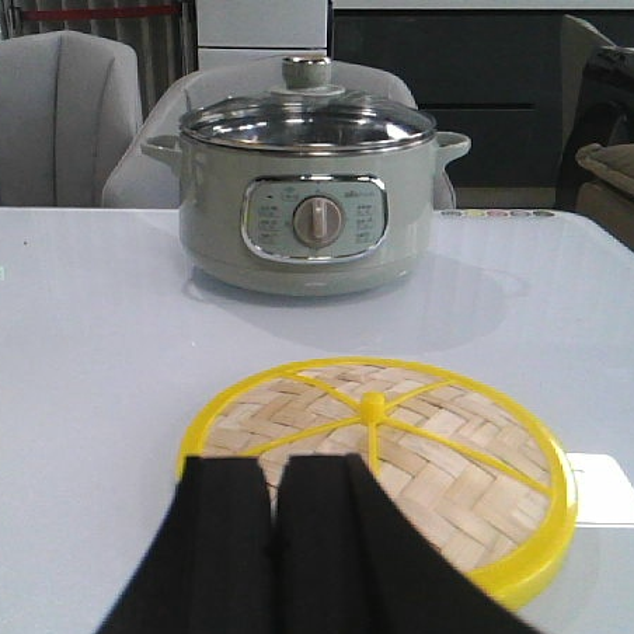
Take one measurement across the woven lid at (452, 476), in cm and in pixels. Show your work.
Real size ≈ 21.1 cm
Edge pixels: (238, 384), (573, 528)
Size in the image = √((573 - 238)² + (528 - 384)²) = 365 px
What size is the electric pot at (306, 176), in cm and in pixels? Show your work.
Real size ≈ 25.4 cm
Edge pixels: (183, 118), (421, 252)
Size in the image = √((421 - 183)² + (252 - 118)²) = 273 px
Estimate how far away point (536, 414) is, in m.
0.460
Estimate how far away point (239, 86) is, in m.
1.022
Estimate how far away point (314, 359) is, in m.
0.488
